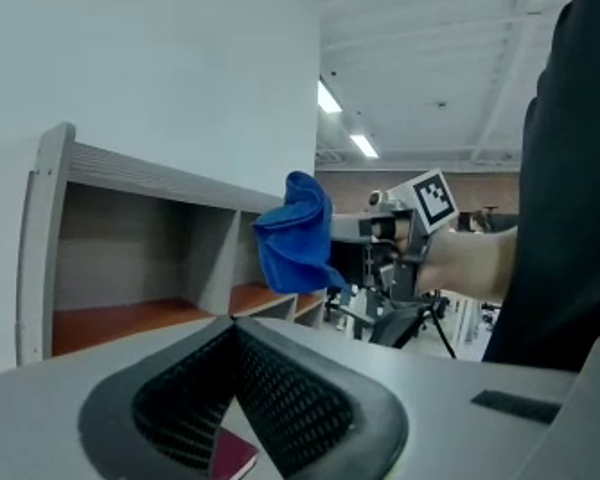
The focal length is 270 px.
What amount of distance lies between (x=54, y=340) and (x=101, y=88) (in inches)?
15.49

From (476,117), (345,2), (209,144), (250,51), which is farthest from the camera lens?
(476,117)

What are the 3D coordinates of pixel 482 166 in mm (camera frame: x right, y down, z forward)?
(3689, -1293, 5052)

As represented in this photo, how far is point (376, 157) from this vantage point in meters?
5.307

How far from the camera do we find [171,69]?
43.6cm

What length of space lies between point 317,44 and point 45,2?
1.185 meters

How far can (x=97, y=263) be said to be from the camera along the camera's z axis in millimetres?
372

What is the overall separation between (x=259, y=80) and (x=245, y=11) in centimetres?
21.6

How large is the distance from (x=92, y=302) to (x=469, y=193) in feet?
20.513

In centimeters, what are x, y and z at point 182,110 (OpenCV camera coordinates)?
(-23.9, -26.8, 48.3)

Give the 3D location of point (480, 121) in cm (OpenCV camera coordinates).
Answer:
(271.6, -157.1, 354.9)

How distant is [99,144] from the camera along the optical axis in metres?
0.341

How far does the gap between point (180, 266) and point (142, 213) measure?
153 millimetres

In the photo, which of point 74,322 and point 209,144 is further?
point 209,144

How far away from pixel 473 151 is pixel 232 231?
556.7 centimetres

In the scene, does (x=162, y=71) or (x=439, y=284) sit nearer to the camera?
(x=439, y=284)

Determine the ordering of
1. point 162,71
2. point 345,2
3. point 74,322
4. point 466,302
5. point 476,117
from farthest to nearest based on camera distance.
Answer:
1. point 476,117
2. point 466,302
3. point 345,2
4. point 162,71
5. point 74,322

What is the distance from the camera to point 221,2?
0.522 m

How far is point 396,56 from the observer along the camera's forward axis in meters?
2.335

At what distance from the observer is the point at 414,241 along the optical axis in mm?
314

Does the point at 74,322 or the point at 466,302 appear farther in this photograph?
the point at 466,302

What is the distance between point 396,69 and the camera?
8.414 feet

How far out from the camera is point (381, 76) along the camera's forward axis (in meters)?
2.717
